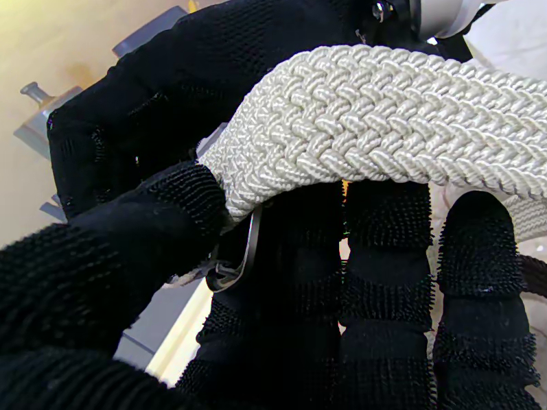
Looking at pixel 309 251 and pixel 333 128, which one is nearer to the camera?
pixel 333 128

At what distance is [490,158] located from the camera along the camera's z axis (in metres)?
0.077

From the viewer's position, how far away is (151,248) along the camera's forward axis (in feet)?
0.241

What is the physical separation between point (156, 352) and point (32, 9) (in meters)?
0.444

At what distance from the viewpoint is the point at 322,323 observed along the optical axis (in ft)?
0.334

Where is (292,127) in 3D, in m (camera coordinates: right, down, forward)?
(0.004, -0.017, 0.083)

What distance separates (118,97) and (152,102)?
1.2 cm

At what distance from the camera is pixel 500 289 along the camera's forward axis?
3.93 inches

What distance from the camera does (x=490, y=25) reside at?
593 mm

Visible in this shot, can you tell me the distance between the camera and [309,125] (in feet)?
0.267

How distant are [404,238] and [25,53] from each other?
52.4 cm

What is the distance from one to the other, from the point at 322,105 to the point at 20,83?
1.586ft

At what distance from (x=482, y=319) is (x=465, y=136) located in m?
0.053

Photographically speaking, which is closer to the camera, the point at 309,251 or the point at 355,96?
the point at 355,96

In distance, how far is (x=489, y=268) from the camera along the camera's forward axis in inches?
4.01

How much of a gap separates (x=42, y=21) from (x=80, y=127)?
44.7 cm

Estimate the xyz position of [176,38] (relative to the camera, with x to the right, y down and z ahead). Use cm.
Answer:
(-3.9, -6.7, 15.5)

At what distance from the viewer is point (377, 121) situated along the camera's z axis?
0.257 ft

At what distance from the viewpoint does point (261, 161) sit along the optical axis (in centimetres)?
8.8

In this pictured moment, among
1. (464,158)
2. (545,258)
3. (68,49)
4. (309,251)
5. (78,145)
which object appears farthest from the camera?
(68,49)

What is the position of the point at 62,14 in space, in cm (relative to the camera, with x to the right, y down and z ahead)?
(-27.2, -24.6, 50.5)

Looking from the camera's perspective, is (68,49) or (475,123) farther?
(68,49)

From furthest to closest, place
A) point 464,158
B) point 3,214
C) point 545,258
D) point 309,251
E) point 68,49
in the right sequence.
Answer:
point 68,49
point 3,214
point 545,258
point 309,251
point 464,158
